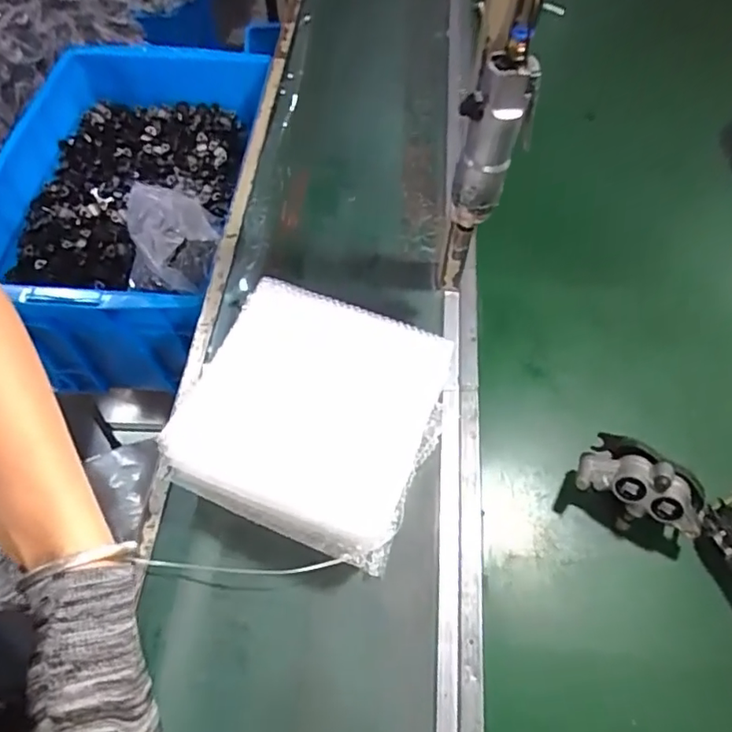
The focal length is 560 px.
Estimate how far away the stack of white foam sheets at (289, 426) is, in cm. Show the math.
Edge pixels: (168, 420), (402, 518)
True span ≈ 24.9 cm
Span in pixels = √((402 − 168)² + (518 − 420)²) = 254 px
Distance from the camera = focal length × true span ÷ span in pixels = 560 × 24.9 ÷ 254 = 54.9 cm
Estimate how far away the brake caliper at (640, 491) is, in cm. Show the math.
Edge pixels: (575, 473), (704, 497)
True span ≈ 12.0 cm
Span in pixels = √((704 − 575)² + (497 − 473)²) = 131 px
Distance from the camera = focal length × true span ÷ span in pixels = 560 × 12.0 ÷ 131 = 51.3 cm
